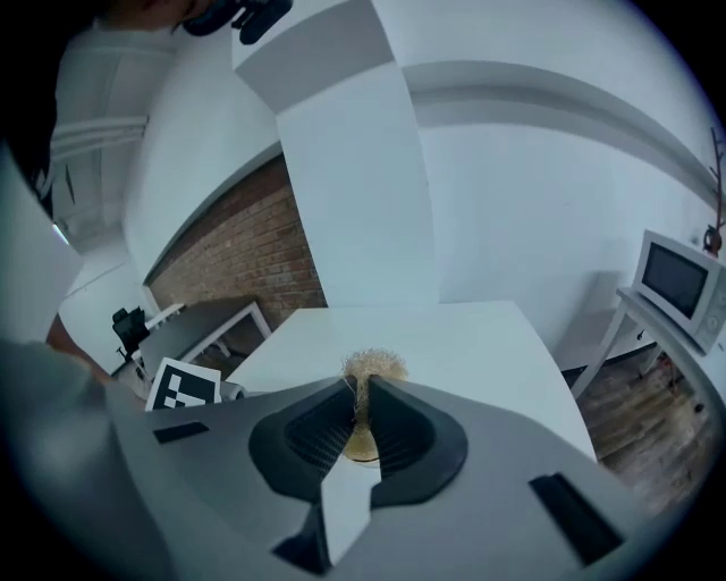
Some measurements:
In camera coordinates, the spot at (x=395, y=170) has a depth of 38.5 centimetres.
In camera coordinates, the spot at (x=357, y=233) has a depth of 49.7 centimetres.
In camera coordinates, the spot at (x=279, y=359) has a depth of 43.6 centimetres.
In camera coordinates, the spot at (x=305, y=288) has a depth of 91.7 centimetres.
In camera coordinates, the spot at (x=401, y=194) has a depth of 41.1 centimetres.
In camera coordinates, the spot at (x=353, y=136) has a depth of 36.5 centimetres.
